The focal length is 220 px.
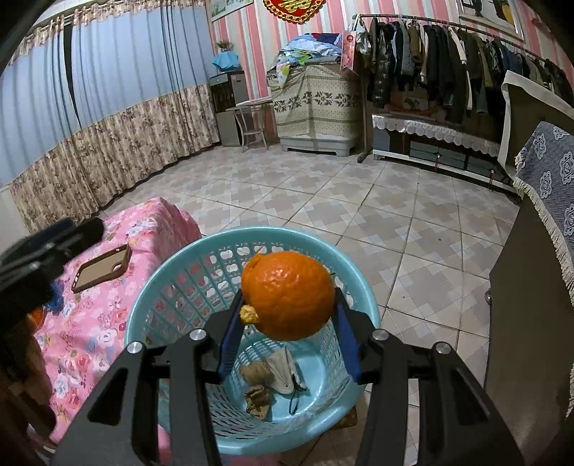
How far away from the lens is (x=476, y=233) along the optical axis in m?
0.876

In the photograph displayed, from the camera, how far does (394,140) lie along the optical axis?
5.124 ft

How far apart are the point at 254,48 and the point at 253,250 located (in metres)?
2.846

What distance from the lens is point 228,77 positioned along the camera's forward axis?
82.31 inches

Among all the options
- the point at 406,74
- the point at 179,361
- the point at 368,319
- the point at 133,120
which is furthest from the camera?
the point at 133,120

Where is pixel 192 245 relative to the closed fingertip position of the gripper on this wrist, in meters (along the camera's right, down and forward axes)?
(-0.121, -0.024, 0.129)

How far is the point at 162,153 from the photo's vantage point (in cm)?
228.0

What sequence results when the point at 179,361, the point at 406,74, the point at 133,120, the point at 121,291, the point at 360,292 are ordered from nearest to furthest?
1. the point at 179,361
2. the point at 360,292
3. the point at 121,291
4. the point at 406,74
5. the point at 133,120

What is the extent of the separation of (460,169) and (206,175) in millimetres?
2240

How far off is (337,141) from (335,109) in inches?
11.68

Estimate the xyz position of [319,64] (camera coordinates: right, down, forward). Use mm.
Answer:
(254, -1395, 1399)

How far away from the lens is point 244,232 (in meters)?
0.272

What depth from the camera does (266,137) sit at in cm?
244.8

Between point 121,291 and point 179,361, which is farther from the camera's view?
point 121,291

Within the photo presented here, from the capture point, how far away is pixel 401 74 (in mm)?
1084

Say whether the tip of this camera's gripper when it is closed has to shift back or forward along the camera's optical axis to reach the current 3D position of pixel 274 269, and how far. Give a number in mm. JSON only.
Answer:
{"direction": "back", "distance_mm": 35}

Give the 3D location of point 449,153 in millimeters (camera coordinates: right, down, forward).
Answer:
(1289, -655, 1325)

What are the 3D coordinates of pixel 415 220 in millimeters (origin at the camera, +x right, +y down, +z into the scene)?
(673, -78, 1028)

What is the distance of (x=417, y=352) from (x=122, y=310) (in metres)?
0.311

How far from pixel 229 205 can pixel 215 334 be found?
137.1cm

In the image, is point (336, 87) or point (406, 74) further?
point (336, 87)

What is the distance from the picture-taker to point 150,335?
19.1 centimetres

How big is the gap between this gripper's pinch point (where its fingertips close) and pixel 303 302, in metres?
0.042

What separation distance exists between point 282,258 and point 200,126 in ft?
10.066

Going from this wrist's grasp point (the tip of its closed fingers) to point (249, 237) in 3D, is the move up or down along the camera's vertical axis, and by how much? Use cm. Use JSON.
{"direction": "up", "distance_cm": 3.4}

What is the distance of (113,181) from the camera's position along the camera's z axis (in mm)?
1852

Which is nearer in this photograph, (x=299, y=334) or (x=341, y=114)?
(x=299, y=334)
